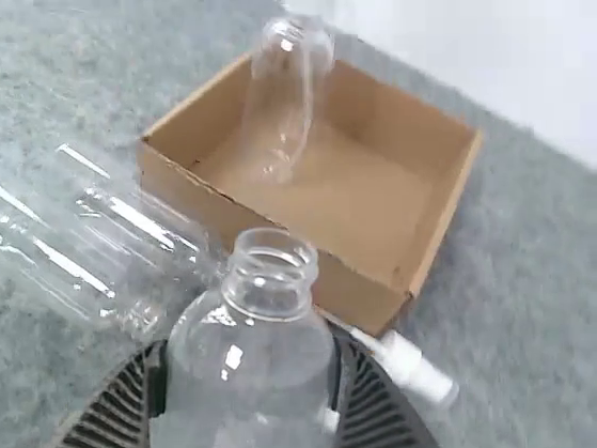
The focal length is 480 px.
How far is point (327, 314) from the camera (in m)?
0.265
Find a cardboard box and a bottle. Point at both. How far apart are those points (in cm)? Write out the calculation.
Cardboard box: pixel (373, 195), depth ≈ 33.1 cm
Bottle: pixel (220, 342), depth ≈ 11.7 cm
Gap across the image ≈ 10.6 cm
Depth gap = 33.1 − 11.7 = 21.4 cm
Distance = √(gap across the image² + depth gap²) = √(10.6² + 21.4²) = 23.9 cm
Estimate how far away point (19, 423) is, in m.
0.208
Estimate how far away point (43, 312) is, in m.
0.238
